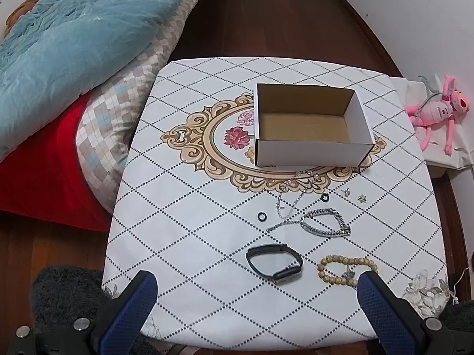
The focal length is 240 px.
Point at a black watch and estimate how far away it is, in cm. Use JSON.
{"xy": [288, 274], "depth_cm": 31.6}
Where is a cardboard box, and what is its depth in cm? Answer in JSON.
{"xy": [303, 125], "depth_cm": 41.6}
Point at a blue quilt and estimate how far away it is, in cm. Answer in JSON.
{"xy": [78, 36], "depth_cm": 32.0}
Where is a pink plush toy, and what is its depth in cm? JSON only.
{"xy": [453, 104], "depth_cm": 63.8}
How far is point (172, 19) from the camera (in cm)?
59.1
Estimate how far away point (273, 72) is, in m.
0.475
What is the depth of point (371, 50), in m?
1.253
